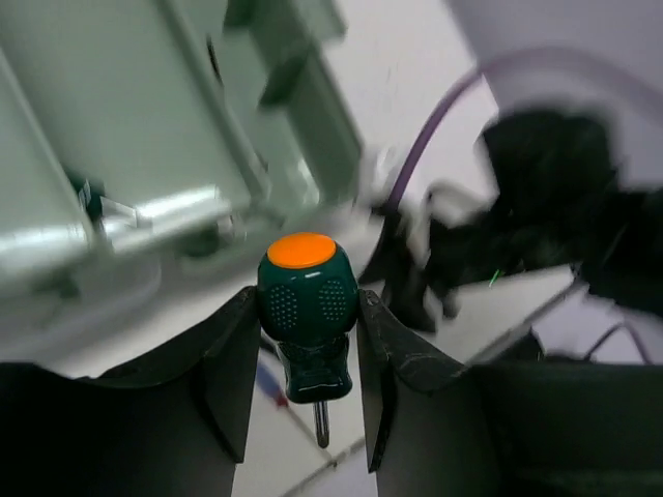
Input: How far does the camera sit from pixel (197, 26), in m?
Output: 0.480
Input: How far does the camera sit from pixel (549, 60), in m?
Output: 0.602
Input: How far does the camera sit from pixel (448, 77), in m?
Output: 0.628
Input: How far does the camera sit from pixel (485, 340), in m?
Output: 0.569
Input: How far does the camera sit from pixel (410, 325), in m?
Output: 0.326
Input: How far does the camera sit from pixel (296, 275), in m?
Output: 0.126
